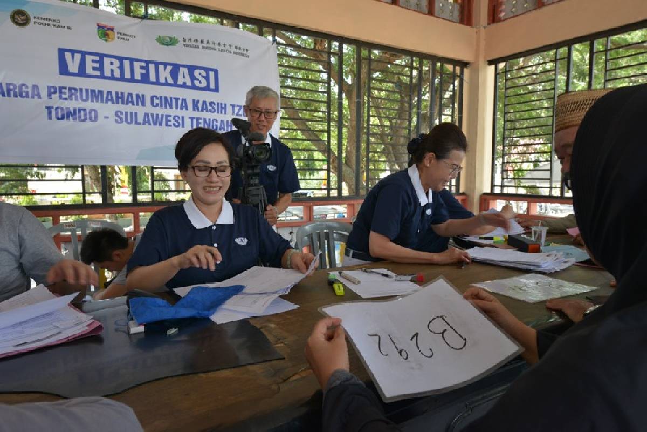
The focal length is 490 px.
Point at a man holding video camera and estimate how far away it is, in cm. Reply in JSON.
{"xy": [278, 159], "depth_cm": 223.0}
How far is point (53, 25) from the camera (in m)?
2.224
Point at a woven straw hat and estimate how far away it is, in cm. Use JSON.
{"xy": [575, 107], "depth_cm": 122.1}
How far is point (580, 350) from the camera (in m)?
0.543
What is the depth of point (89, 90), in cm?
232.6
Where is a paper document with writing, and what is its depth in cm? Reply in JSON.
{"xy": [422, 340], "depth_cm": 84.6}
